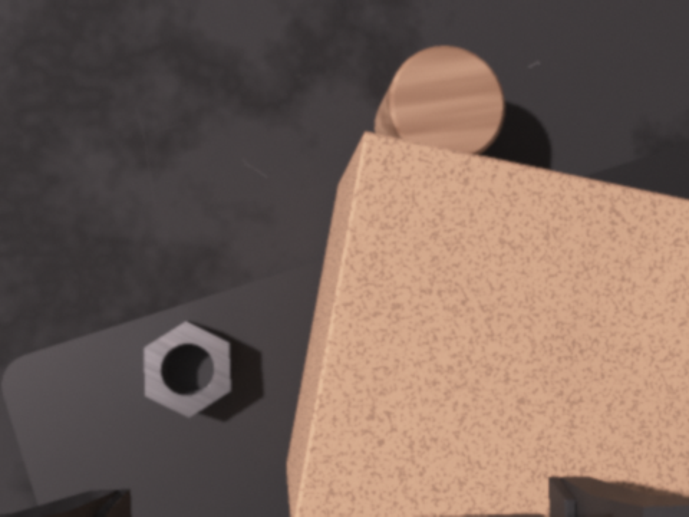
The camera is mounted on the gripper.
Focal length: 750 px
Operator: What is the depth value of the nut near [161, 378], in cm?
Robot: Roughly 23.7 centimetres.
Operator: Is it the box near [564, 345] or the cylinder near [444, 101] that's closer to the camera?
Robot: The box, I think.
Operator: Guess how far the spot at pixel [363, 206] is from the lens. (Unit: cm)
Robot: 18.0 centimetres from the camera.
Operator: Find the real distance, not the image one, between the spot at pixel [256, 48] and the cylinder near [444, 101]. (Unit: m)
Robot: Straight line: 0.073 metres.
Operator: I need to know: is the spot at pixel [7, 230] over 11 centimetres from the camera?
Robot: Yes
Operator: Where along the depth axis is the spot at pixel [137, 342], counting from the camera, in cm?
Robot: That's 25.0 centimetres.
